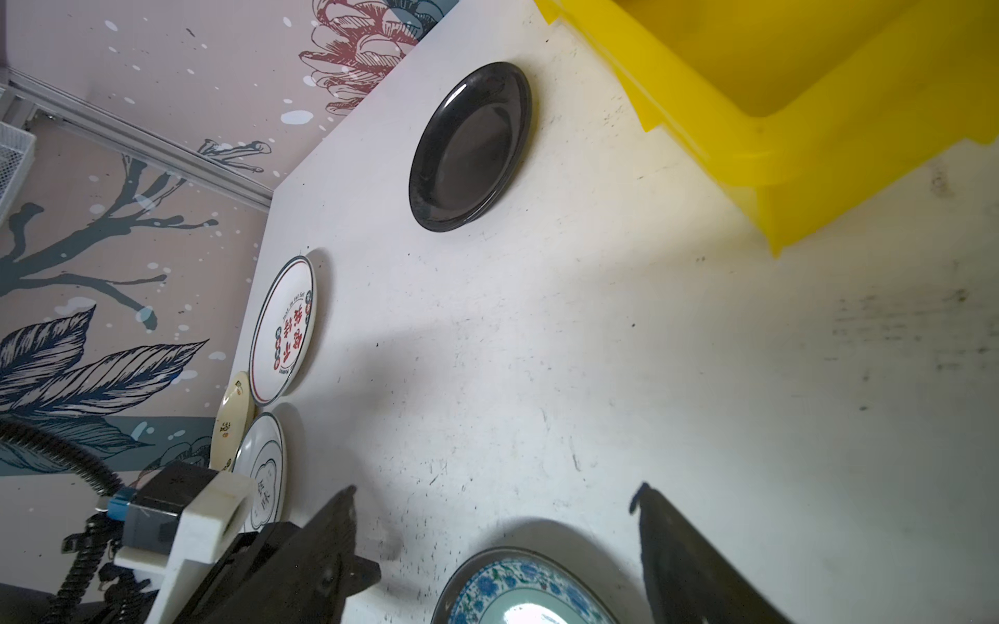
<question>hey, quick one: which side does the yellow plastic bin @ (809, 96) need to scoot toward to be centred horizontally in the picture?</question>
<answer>left</answer>
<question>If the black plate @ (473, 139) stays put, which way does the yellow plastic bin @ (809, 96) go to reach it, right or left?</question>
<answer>left</answer>
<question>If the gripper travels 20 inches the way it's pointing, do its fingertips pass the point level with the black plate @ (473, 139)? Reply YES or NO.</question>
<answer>YES</answer>
